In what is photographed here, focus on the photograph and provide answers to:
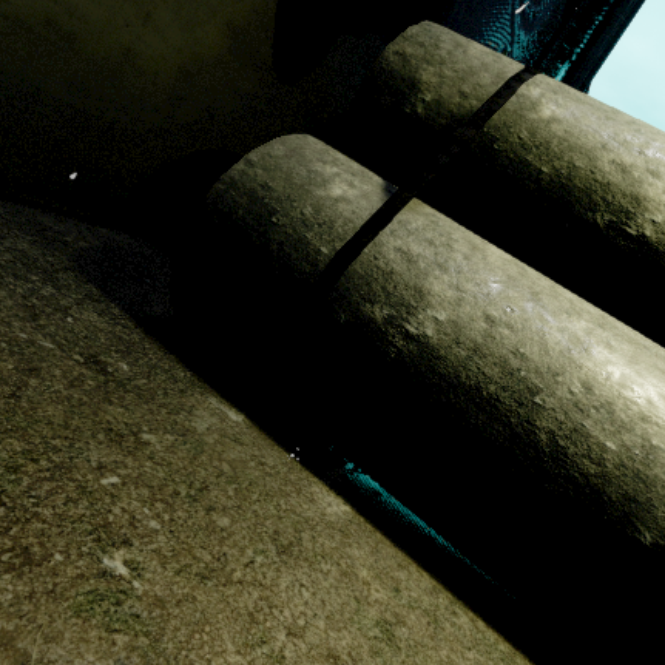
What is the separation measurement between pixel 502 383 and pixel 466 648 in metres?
1.37

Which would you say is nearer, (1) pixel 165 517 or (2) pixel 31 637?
(2) pixel 31 637

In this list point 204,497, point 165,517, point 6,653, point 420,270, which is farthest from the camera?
point 420,270

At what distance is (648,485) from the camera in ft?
8.62

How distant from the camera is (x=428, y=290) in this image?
10.3 feet

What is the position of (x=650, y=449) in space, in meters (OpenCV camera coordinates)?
(1.77, 0.64, 2.67)

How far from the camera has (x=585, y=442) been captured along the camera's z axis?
8.98 feet

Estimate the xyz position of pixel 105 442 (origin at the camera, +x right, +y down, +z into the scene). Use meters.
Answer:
(-1.04, 0.49, 2.45)

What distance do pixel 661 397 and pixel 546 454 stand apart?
78 centimetres

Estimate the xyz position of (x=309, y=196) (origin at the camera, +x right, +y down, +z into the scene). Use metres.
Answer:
(-0.15, -0.99, 3.49)

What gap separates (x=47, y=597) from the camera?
5.48ft

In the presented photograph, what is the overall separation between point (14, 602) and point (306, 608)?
1105 millimetres

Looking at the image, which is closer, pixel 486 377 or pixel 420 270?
pixel 486 377

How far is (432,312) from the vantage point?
308 centimetres

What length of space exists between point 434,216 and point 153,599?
288 centimetres

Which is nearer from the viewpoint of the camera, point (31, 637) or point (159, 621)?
point (31, 637)

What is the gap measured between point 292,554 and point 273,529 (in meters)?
0.16

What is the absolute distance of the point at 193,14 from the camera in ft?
16.3

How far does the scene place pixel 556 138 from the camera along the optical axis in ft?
12.2

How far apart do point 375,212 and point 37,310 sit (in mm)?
2215

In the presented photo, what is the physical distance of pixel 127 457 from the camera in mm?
2440

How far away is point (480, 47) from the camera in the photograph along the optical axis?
427cm

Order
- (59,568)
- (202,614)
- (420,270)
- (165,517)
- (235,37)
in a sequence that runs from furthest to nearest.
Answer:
(235,37), (420,270), (165,517), (202,614), (59,568)
